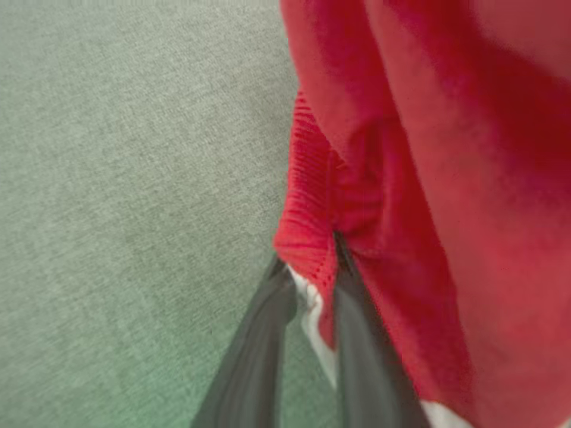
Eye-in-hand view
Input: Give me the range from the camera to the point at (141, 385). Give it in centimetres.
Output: 9.0
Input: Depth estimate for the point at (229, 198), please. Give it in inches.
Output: 4.5
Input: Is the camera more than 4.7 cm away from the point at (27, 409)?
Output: Yes.
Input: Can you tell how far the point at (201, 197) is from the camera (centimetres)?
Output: 11.4
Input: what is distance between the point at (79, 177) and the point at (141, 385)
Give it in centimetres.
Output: 8.1
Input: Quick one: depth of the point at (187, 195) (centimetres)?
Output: 11.4
